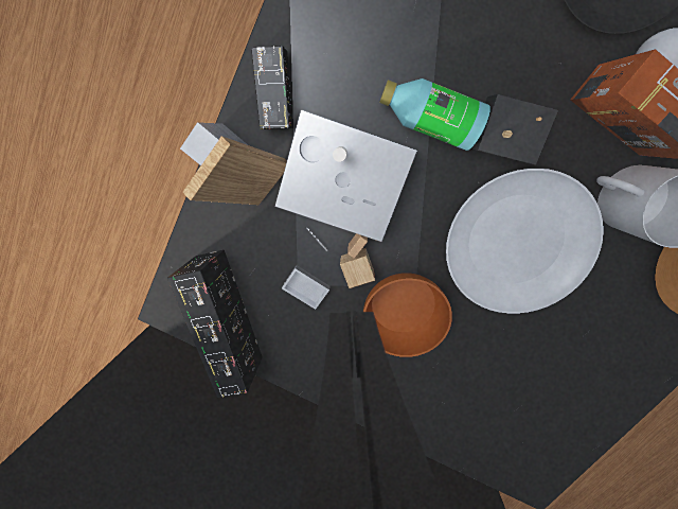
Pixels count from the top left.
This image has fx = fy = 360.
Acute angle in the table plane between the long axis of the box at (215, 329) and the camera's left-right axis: 77°
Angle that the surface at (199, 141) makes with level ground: 0°
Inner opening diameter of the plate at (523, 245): 8.9 inches
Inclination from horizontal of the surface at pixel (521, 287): 23°
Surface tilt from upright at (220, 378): 90°
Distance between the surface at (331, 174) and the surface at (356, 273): 6.3 inches
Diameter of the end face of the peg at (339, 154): 0.6 inches
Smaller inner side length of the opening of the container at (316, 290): 1.5 inches
